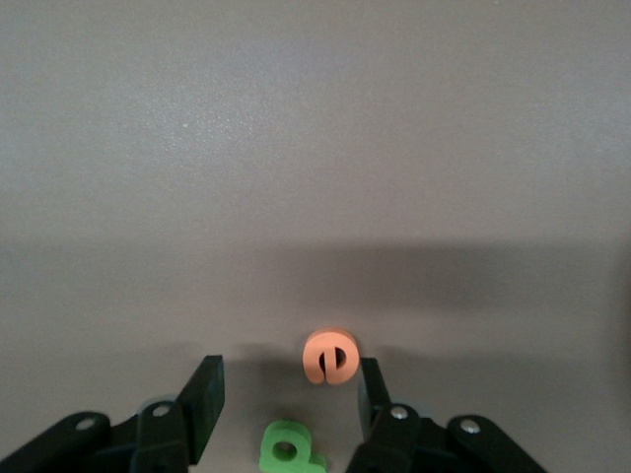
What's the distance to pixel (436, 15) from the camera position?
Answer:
Depth: 16.2 cm.
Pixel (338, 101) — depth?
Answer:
About 16.8 cm from the camera.
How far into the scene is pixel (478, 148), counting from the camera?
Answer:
About 16.8 cm.
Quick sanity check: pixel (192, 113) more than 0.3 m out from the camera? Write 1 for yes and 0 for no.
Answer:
0
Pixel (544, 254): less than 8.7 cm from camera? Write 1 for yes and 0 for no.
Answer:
0
